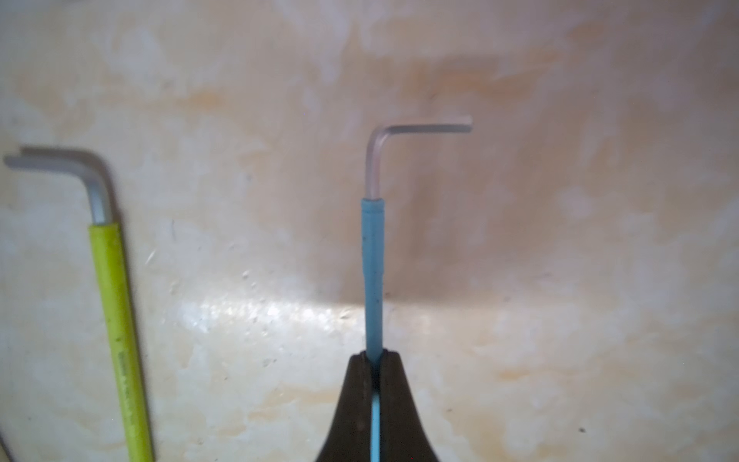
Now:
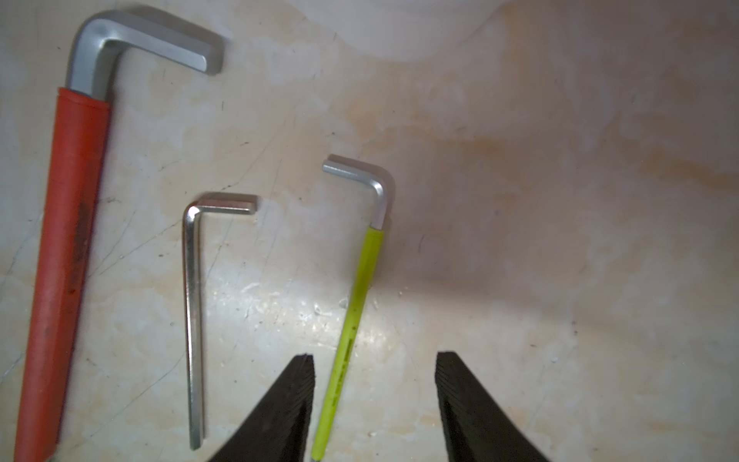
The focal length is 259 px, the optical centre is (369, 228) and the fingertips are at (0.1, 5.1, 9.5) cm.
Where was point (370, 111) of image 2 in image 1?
[48, 84]
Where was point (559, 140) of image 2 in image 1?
[293, 73]
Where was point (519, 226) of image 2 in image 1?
[281, 188]
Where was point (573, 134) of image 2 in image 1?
[308, 62]
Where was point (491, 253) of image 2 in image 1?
[259, 226]
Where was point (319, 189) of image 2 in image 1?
[28, 190]
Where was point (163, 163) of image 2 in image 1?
out of view
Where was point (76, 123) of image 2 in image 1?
out of view
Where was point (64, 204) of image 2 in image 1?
out of view
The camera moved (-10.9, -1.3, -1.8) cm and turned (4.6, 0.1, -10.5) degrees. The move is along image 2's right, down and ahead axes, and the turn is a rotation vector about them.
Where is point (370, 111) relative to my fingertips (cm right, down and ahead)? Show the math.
Same point in image 1: (48, 84)
Lens distortion: small
Without the rotation = (48, 84) rotated by (-4.6, -0.1, 10.5) degrees = (91, 57)
Shift in x = 91 - 370 = -279 px
Pixels from centre = 91 - 369 = -278 px
Depth = (focal length * move right - pixels from centre * move ahead) / shift = (259 * (-10.9) - (-278) * (-1.8)) / (-279) = (-2823.1 - 500.4) / (-279) = -3323.5 / (-279) = 11.9 cm
Right of the camera ~ 0.0 cm
Down from the camera ~ -5.0 cm
From the fingertips = (right, down, depth) - fingertips = (0.0, -5.0, 11.9) - (0.1, 5.1, 9.5) = (-0.1, -10.1, 2.4) cm
Would closing now pinch that exact spot? no
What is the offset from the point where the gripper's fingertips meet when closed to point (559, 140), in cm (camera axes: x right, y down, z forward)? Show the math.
Same point in image 1: (293, 73)
Lens distortion: small
Without the rotation = (293, 73) rotated by (-4.6, -0.1, 10.5) degrees = (322, 89)
Shift in x = 322 - 559 = -237 px
Pixels from centre = 322 - 369 = -47 px
Depth = (focal length * move right - pixels from centre * move ahead) / shift = (259 * (-10.9) - (-47) * (-1.8)) / (-237) = (-2823.1 - 84.6) / (-237) = -2907.7 / (-237) = 12.3 cm
Right of the camera ~ 9.0 cm
Down from the camera ~ -3.9 cm
From the fingertips = (right, down, depth) - fingertips = (9.0, -3.9, 12.3) - (0.1, 5.1, 9.5) = (8.9, -9.0, 2.8) cm
Would closing now pinch that exact spot? no
